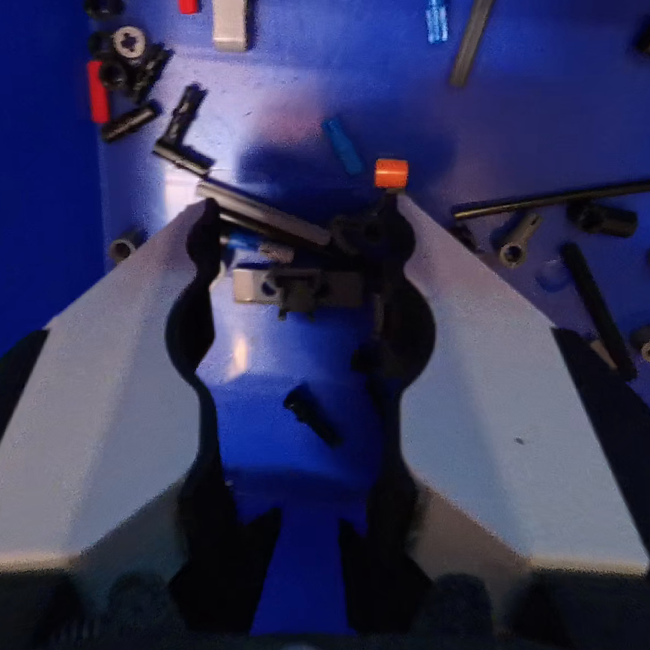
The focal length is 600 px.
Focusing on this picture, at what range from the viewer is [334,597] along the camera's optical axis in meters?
0.184

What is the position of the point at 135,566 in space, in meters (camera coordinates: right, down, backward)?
(-0.021, 0.026, -0.069)

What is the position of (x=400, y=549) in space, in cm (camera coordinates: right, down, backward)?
(0.9, 2.7, -7.9)

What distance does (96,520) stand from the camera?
0.220 feet

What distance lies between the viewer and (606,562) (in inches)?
2.60

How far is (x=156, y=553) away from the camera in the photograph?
0.071m

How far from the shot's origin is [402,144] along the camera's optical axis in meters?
0.158

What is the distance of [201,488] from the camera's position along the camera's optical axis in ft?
0.239

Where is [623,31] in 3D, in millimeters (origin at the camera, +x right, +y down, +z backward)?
(72, -72, -143)

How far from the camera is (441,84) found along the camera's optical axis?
150 mm

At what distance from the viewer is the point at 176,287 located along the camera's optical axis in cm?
10.0

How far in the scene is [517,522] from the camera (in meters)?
0.069
